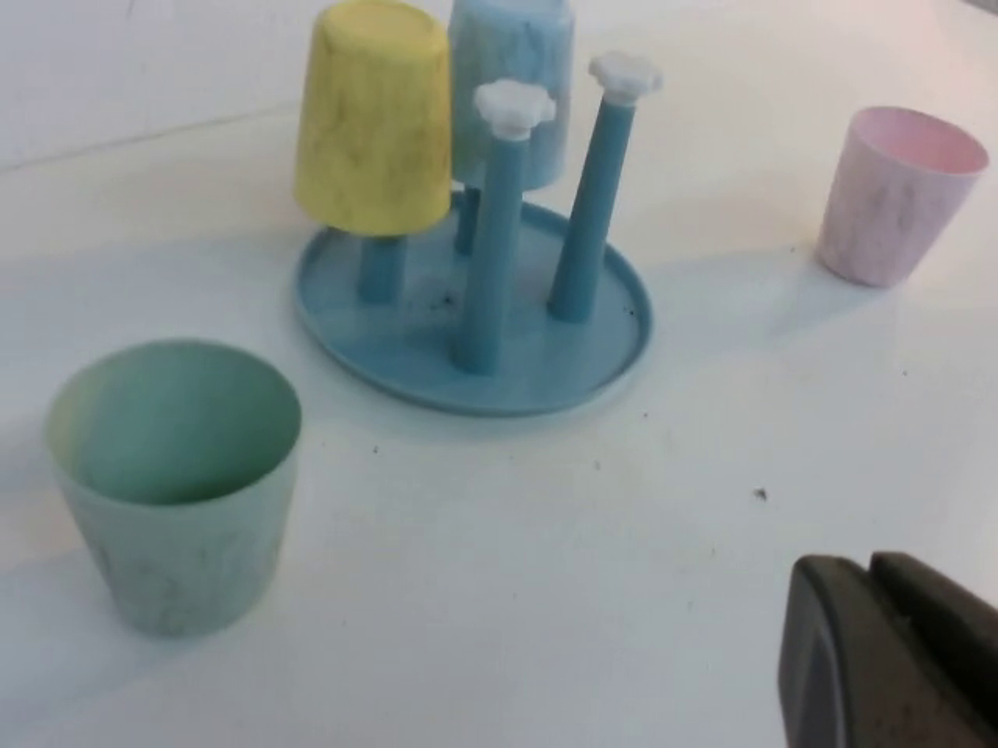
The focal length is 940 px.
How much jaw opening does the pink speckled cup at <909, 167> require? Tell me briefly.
Maybe 0.068 meters.
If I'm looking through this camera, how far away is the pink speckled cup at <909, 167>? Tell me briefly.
About 0.523 meters.
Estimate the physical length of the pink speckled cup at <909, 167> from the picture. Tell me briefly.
Roughly 0.105 meters at its longest.
